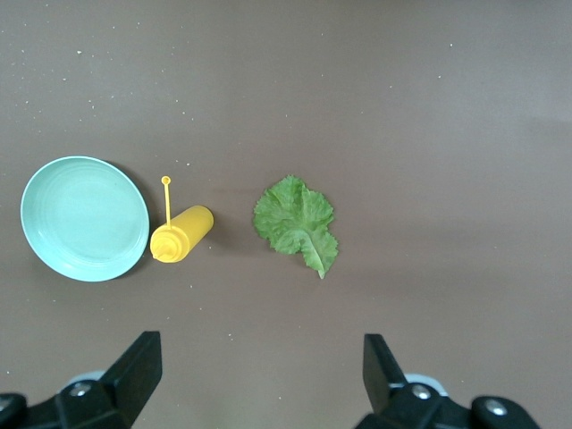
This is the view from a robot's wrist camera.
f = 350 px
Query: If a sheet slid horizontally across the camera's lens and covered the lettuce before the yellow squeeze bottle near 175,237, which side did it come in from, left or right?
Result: Right.
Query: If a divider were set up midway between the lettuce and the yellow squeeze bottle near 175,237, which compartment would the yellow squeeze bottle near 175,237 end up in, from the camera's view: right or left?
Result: Left.
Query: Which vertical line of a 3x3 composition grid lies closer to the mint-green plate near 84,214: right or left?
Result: Left.
